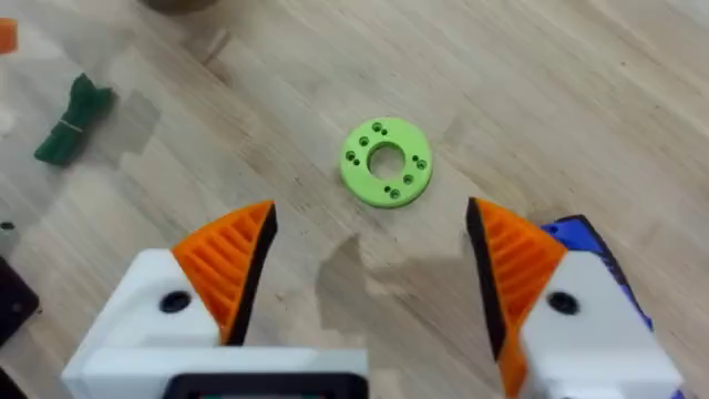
Could you tell me how far apart the spot at 285,226 and the spot at 193,118 really are in inches? Just the number.
6.1
I'd like the distance from the camera to the spot at 281,44. In inches, please. Just the number.
17.2
Along the viewing direction, how far away is the spot at 285,226 in inches? Just the number.
16.0
Roughly how far is the spot at 206,28 from the spot at 281,44 in the actual scene in inches? Just the number.
3.5
The spot at 109,40 and the spot at 30,21: distance in inches? Just the number.
4.0
I want to know how far the spot at 193,118 is from the camera. In inches, please. Just the number.
17.1
